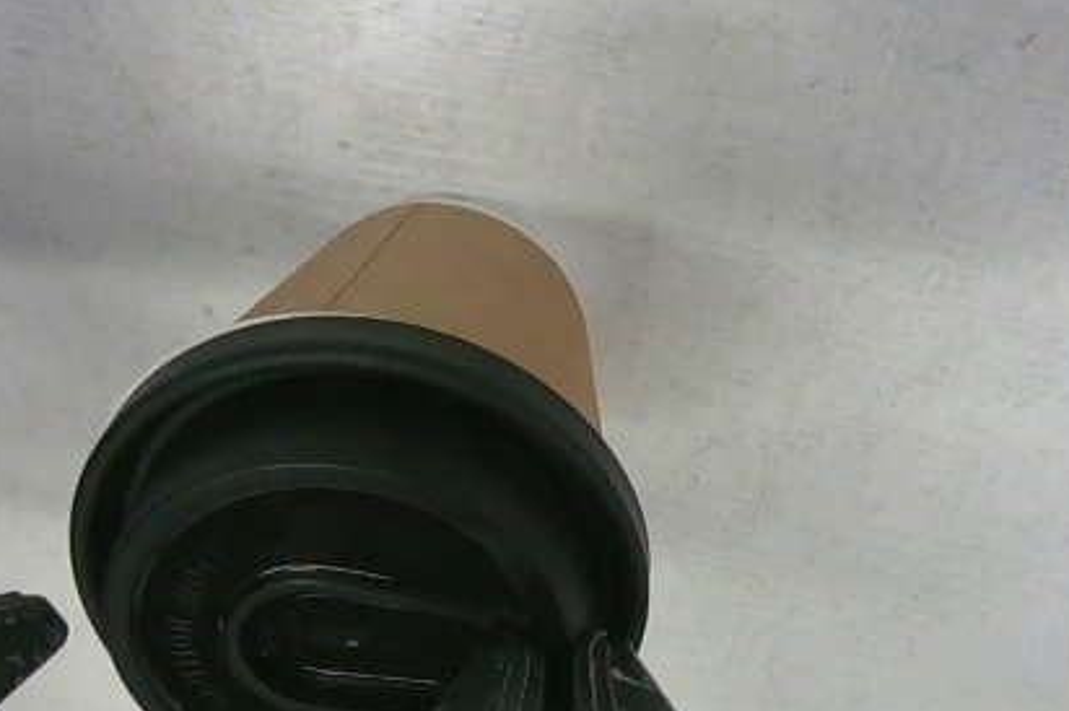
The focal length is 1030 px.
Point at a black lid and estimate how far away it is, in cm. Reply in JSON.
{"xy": [325, 502], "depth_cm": 13.7}
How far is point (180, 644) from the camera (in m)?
0.152
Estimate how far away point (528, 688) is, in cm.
11.5
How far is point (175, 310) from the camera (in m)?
0.244
